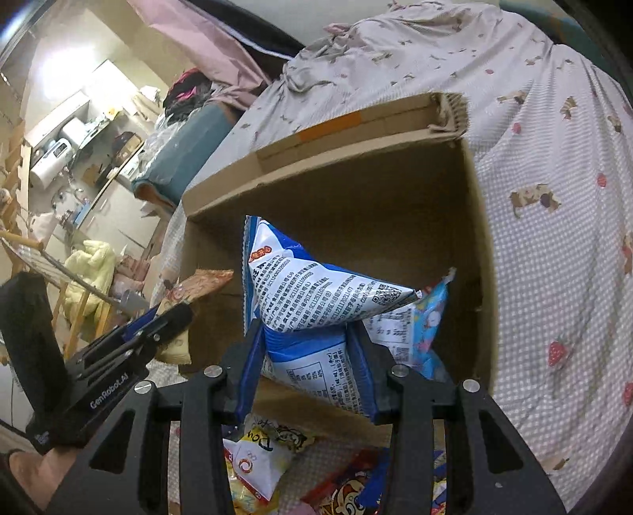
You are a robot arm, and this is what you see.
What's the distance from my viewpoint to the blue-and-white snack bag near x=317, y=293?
about 0.102 metres
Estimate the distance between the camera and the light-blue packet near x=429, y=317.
about 0.139 metres
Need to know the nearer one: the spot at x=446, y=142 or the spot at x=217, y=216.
the spot at x=446, y=142
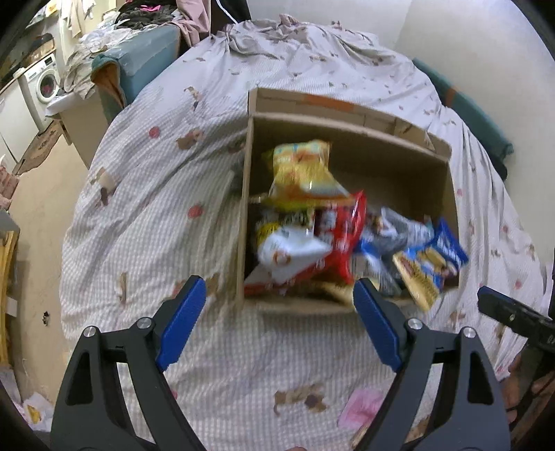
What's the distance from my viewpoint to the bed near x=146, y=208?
about 0.266 metres
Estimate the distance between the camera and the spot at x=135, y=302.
about 0.211 metres
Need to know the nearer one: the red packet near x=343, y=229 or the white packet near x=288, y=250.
the white packet
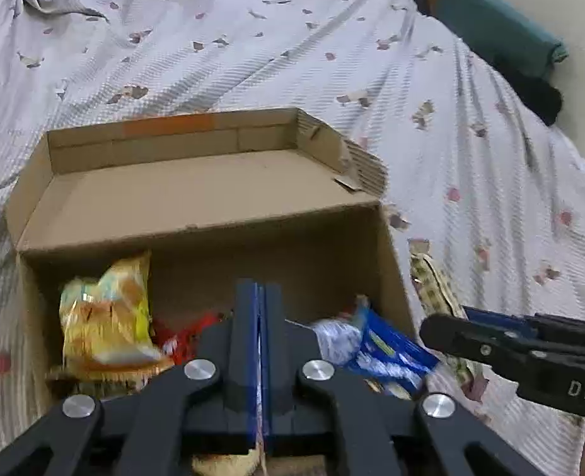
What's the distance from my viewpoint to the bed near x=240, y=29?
about 0.700 metres
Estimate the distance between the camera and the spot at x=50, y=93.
about 0.484 metres
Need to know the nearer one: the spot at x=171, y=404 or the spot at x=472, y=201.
the spot at x=171, y=404
